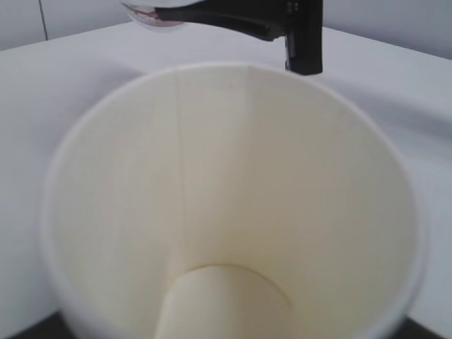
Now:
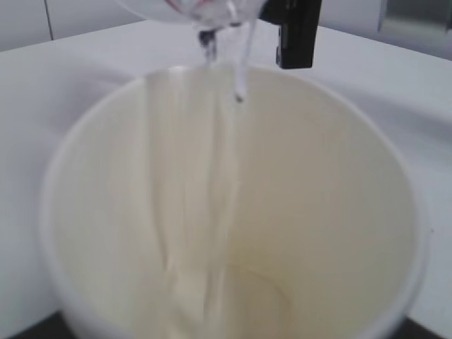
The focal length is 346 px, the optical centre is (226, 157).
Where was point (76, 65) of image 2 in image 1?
[71, 65]
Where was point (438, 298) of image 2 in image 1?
[434, 296]
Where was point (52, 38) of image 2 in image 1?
[47, 38]
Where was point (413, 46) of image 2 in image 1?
[409, 45]
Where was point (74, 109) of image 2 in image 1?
[69, 109]
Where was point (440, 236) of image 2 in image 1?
[436, 234]
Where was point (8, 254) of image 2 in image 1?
[3, 256]
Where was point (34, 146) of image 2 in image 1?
[28, 147]
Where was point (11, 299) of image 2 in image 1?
[6, 302]
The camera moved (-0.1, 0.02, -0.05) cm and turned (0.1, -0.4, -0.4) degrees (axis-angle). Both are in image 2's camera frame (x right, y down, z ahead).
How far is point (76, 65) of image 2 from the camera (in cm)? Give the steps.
Same point in image 1: (71, 65)
Lens distortion: small
With the camera's turn undone = (71, 65) rotated by (-0.1, 0.4, 0.4) degrees = (75, 65)
Parallax in x = 75 − 76 = -1 px, too small to triangulate
Depth ≈ 36.1 cm
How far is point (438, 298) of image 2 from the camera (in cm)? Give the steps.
Same point in image 1: (434, 296)
Lens distortion: small
With the camera's turn undone = (434, 296) rotated by (-0.1, 0.4, 0.4) degrees = (436, 299)
Parallax in x = 436 − 438 = -2 px, too small to triangulate
Depth ≈ 17.0 cm
